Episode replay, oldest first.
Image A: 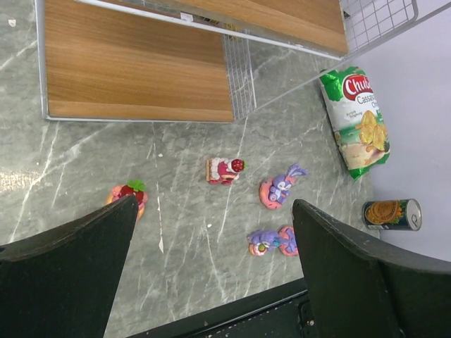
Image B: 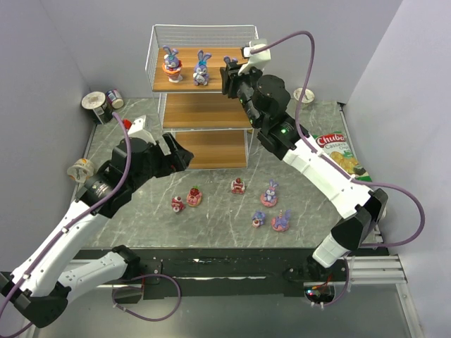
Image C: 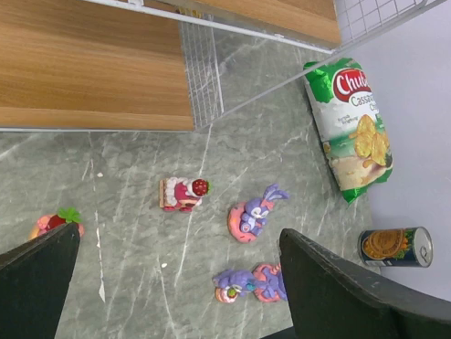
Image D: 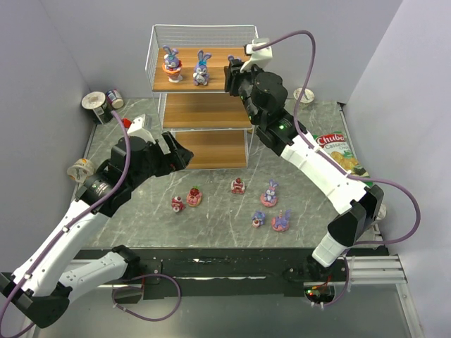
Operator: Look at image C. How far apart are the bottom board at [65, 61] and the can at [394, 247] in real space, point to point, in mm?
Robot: 632
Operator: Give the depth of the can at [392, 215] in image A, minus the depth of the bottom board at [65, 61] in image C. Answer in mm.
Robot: 219
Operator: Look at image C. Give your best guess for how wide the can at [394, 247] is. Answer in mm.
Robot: 70
